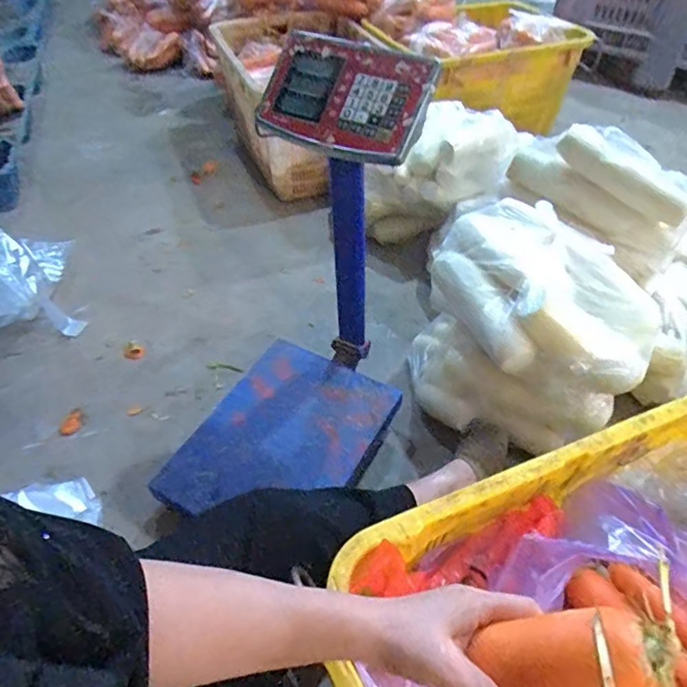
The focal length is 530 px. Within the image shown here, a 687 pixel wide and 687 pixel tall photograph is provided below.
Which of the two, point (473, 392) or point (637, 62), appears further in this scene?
point (637, 62)

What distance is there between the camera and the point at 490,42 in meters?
1.91

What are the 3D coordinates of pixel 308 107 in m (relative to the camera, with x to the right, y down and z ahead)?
(-0.050, -0.331, 0.738)

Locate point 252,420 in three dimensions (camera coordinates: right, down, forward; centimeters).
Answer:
(-16.8, 14.3, 97.5)

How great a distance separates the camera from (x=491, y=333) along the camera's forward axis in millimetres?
887

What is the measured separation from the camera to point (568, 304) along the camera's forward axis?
841mm

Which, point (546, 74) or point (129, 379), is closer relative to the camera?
point (129, 379)

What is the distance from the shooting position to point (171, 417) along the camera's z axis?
1.09 metres

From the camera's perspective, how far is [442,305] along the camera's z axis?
41.51 inches

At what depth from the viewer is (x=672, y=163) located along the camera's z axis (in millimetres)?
1832

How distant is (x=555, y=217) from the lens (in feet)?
3.36

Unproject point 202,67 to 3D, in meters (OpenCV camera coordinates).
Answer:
(-0.682, -1.333, 2.540)

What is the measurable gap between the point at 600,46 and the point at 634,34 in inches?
5.00

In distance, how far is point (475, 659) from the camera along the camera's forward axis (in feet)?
1.21

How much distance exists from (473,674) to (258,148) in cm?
151.8

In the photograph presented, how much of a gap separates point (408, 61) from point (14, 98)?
5.829 feet

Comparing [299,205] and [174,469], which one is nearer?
[174,469]

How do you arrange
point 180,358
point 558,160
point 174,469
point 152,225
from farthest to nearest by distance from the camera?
point 152,225, point 180,358, point 558,160, point 174,469

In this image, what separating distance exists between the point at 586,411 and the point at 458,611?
2.107 feet

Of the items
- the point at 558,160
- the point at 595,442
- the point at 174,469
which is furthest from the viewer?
the point at 558,160

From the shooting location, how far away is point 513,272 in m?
0.89

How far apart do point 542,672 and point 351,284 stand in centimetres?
74.0

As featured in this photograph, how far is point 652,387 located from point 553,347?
1.077ft
